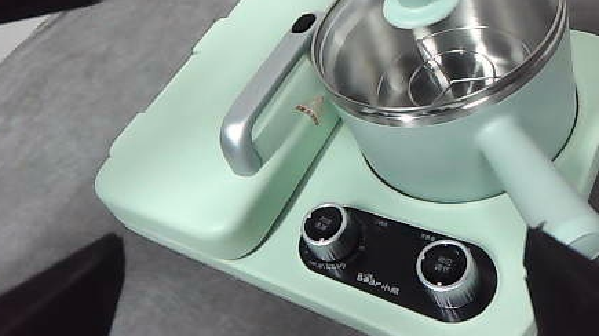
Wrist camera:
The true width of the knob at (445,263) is 3 cm.
